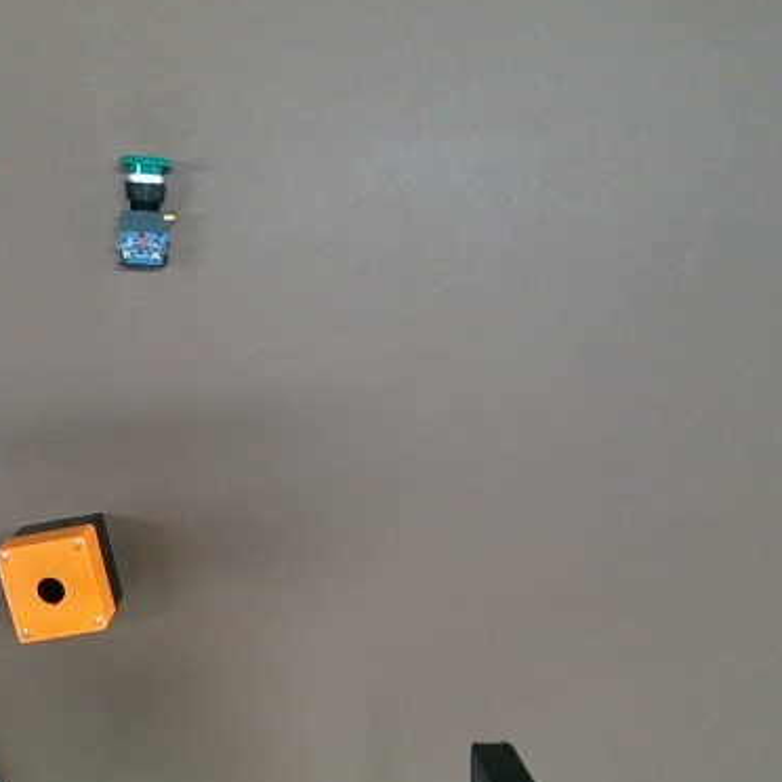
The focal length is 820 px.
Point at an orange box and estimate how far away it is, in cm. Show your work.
Pixel: (59, 574)
Edges: (45, 523), (73, 633)
Apparent size = sqrt((73 - 45)^2 + (633 - 523)^2) = 114 px
Real size ≈ 8.9 cm
Distance = focal length * real size / apparent size = 820 * 8.9 / 114 = 64.0 cm
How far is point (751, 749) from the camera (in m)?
0.72
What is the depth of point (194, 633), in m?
0.70
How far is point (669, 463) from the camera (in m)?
0.66
